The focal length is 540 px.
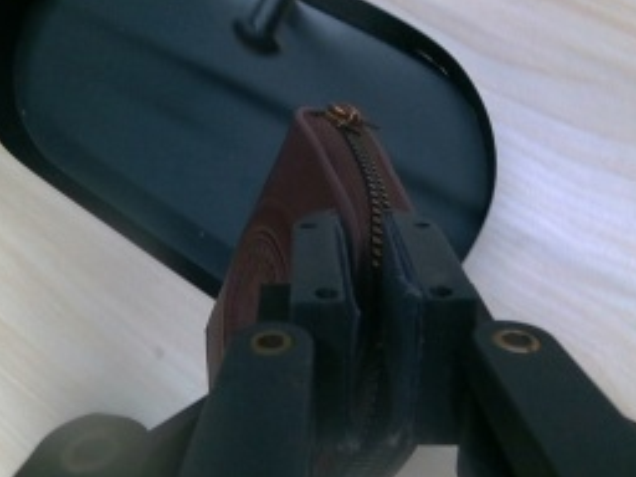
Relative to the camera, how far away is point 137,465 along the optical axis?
5.5 cm

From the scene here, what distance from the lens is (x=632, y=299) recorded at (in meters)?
0.24

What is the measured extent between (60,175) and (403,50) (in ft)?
0.67

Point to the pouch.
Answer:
(284, 224)

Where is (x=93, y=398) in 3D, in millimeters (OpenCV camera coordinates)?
(-124, 88, 297)

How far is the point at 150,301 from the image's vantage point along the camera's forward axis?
29.1 centimetres

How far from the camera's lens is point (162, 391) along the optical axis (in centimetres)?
28.7

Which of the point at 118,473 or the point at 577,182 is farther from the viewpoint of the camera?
the point at 577,182

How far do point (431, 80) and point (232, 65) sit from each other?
105 millimetres

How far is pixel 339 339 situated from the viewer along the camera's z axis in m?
0.08

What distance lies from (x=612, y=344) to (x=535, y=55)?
13.5 centimetres

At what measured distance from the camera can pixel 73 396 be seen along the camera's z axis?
11.81 inches

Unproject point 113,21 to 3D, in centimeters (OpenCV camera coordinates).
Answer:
(-11.8, -12.5, 30.5)

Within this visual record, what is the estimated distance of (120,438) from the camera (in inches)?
2.30

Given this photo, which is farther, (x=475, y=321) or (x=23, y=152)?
(x=23, y=152)

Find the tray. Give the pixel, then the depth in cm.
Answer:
[110, 63], 30.4 cm

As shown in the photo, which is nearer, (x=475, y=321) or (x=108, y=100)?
(x=475, y=321)

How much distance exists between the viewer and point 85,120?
308 millimetres

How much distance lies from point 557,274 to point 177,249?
0.19 meters
